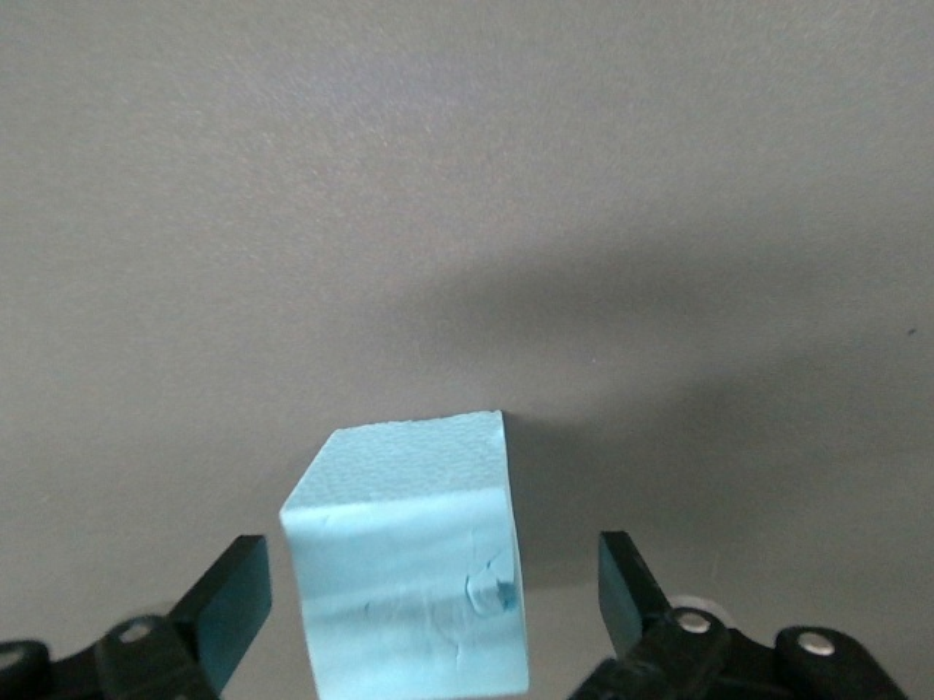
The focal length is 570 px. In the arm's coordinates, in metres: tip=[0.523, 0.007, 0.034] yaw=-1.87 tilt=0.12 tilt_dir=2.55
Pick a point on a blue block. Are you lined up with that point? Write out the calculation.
Blue block: at (397, 518)
Where the gripper would land: (436, 569)
Gap right in the image ≈ -0.006 m
Gap up in the image ≈ 0.030 m
Image right, in the arm's axes = (cos(yaw), sin(yaw)) = (cos(-1.87), sin(-1.87)) = (-0.295, -0.956)
Image up, in the arm's axes = (-sin(yaw), cos(yaw)) = (0.956, -0.295)
Move = gap right × image right + gap up × image up = -0.006 × (-0.295, -0.956) + 0.030 × (0.956, -0.295) = (0.030, -0.003) m
New position = tip + move = (0.523, 0.007) + (0.030, -0.003) = (0.553, 0.004) m
Length of the move = √(0.030² + (-0.003)²) = 0.030 m
Lined up (within 0.02 m)? 0.030 ≥ 0.02, so no
